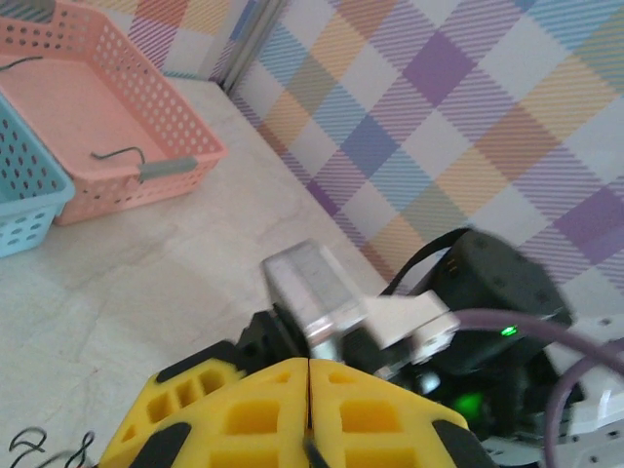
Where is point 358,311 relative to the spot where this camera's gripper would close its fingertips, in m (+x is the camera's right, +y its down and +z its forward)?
(0.017, -0.009, 0.040)

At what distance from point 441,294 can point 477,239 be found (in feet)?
0.120

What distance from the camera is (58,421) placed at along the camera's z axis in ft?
0.921

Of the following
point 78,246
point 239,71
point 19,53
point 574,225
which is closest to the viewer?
point 78,246

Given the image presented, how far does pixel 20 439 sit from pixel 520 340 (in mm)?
325

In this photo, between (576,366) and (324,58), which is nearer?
(576,366)

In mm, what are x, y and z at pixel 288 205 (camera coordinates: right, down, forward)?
(-31, -51, 656)

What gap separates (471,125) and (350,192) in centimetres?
25.0

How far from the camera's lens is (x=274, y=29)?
0.773 metres

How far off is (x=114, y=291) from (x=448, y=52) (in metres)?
0.601

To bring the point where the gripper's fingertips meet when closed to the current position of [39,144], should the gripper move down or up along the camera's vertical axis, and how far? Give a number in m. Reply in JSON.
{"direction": "up", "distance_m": 0.113}

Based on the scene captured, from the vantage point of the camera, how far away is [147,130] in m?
0.544

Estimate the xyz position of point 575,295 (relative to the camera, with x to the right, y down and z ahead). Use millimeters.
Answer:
(428, 96, 602)

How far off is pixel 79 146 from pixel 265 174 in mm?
298

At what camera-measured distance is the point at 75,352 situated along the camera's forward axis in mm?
316

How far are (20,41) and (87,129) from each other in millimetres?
144

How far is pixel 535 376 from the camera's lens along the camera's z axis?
0.230 m

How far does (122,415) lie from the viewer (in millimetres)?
307

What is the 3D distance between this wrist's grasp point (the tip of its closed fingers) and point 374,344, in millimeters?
43

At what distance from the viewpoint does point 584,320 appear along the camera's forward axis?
252 mm

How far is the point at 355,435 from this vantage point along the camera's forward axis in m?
0.061

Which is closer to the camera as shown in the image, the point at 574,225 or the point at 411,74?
the point at 574,225

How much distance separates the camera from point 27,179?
0.338 metres

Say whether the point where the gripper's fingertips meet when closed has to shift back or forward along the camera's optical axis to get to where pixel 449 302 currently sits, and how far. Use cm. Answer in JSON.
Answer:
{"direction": "forward", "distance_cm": 9.2}

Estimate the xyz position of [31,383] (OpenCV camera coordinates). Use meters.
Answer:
(-0.207, 0.112, 0.286)

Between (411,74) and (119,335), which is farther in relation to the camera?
(411,74)

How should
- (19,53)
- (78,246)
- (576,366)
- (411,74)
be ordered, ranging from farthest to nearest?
(411,74) > (19,53) > (78,246) > (576,366)
